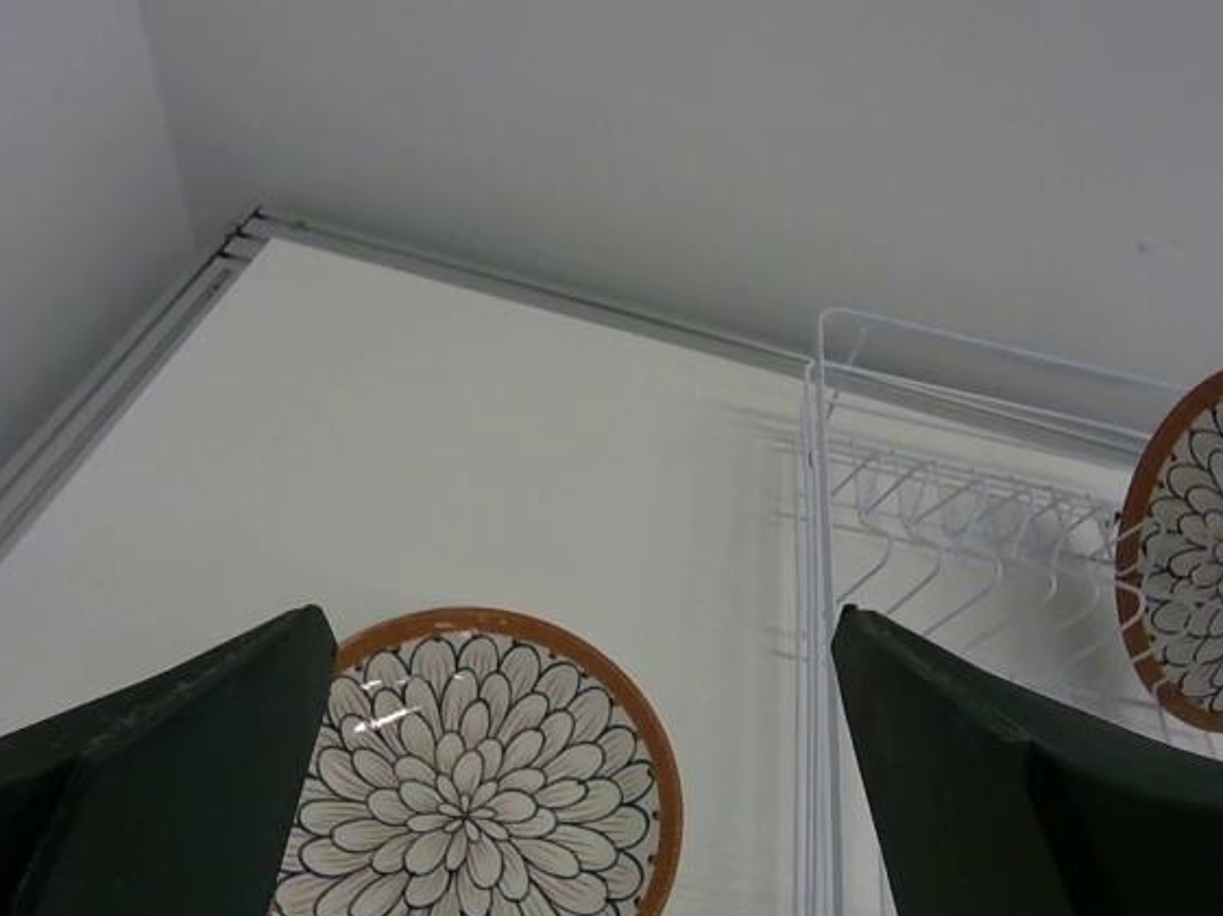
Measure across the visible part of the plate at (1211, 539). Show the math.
Physical span ≈ 19.9 cm
Opposite edges: (1211, 378), (1211, 729)
Span in the image = 729 - 378 = 351 px
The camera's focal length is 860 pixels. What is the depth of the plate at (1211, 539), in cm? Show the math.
Distance = focal length * physical span / span in the image = 860 * 19.9 / 351 = 48.8 cm
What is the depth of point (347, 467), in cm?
54.7
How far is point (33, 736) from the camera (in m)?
0.090
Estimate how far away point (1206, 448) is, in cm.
49.0
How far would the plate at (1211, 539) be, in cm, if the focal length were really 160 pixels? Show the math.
Distance = focal length * physical span / span in the image = 160 * 19.9 / 351 = 9.1 cm
